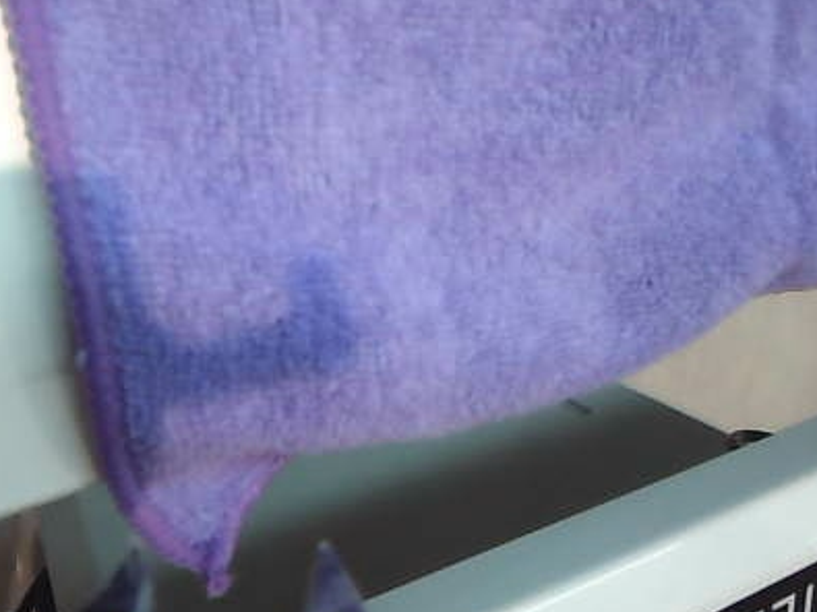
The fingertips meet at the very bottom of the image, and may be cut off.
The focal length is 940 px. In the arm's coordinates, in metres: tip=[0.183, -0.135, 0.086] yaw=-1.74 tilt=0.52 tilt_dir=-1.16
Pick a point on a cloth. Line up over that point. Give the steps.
Cloth: pixel (468, 50)
Spot straight below the gripper: (102, 371)
Offset right in the image ≈ 0.066 m
Offset up in the image ≈ 0.049 m
Image right, in the arm's axes = (cos(yaw), sin(yaw)) = (cos(-1.74), sin(-1.74)) = (-0.168, -0.986)
Image up, in the arm's axes = (-sin(yaw), cos(yaw)) = (0.986, -0.168)
Move = offset right * image right + offset up * image up = 0.066 * (-0.168, -0.986) + 0.049 * (0.986, -0.168) = (0.037, -0.073) m
Target = tip + move = (0.183, -0.135) + (0.037, -0.073) = (0.220, -0.208) m
Distance to move = sqrt(0.037^2 + (-0.073)^2) = 0.082 m
Lined up to begin with (within 0.02 m)? 0.082 >= 0.02, so no
